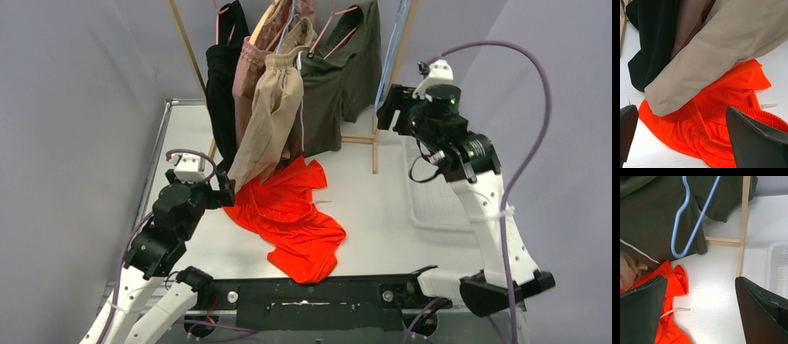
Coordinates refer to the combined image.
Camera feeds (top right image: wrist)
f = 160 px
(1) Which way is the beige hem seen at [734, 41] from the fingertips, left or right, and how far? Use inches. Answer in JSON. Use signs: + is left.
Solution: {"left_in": -2.2}
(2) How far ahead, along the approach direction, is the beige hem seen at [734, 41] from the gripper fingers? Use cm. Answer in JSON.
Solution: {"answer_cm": 6.5}
